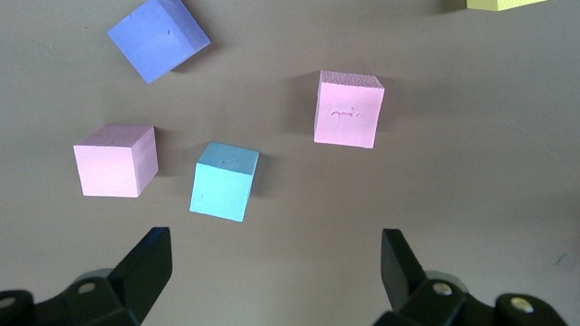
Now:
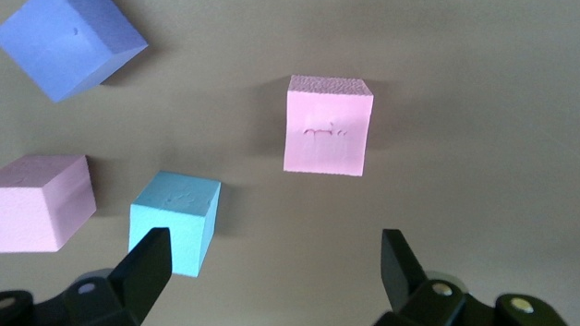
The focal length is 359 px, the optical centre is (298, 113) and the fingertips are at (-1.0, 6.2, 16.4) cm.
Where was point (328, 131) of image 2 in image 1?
[349, 113]
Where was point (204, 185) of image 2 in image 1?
[246, 153]
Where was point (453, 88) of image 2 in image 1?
[445, 85]
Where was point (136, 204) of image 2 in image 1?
[200, 163]
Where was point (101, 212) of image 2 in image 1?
[162, 173]
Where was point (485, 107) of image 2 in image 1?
[469, 102]
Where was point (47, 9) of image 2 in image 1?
[150, 15]
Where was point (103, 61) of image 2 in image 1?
[187, 54]
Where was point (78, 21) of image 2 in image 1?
[172, 25]
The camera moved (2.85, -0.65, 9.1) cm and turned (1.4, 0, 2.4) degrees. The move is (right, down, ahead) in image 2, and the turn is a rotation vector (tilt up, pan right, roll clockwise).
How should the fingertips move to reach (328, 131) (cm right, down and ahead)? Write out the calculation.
In image 1: (349, 113)
Lens distortion: small
Corrected for the turn = (349, 113) rotated by (-1.4, 0, -2.4) degrees = (349, 120)
Shift in x = 349 - 328 = 21 px
Pixels from centre = 349 - 298 = 51 px
Depth = (focal length * move right - pixels from centre * move ahead) / shift = (359 * 2.85 - 51 * 9.1) / 21 = (1023.15 - 464.1) / 21 = 559.05 / 21 = 26.6 cm
Right of the camera = (x - centre x) * depth / focal length = (328 - 298) * 26.6 / 359 = 2.2 cm
Down from the camera = (y - centre y) * depth / focal length = (131 - 113) * 26.6 / 359 = 1.3 cm
Offset = (right, down, depth) - fingertips = (2.2, 1.3, 26.6) - (-1.0, 6.2, 16.4) = (3.2, -4.9, 10.2) cm
Between the fingers? no
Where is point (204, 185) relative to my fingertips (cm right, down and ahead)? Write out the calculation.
In image 1: (246, 153)
Lens distortion: small
Corrected for the turn = (246, 153) rotated by (-1.4, 0, -2.4) degrees = (248, 164)
Shift in x = 248 - 204 = 44 px
Pixels from centre = 248 - 298 = -50 px
Depth = (focal length * move right - pixels from centre * move ahead) / shift = (359 * 2.85 - (-50) * 9.1) / 44 = (1023.15 - (-455)) / 44 = 1478.15 / 44 = 33.6 cm
Right of the camera = (x - centre x) * depth / focal length = (204 - 298) * 33.6 / 359 = -8.8 cm
Down from the camera = (y - centre y) * depth / focal length = (185 - 113) * 33.6 / 359 = 6.7 cm
Offset = (right, down, depth) - fingertips = (-8.8, 6.7, 33.6) - (-1.0, 6.2, 16.4) = (-7.8, 0.5, 17.2) cm
Between the fingers? no
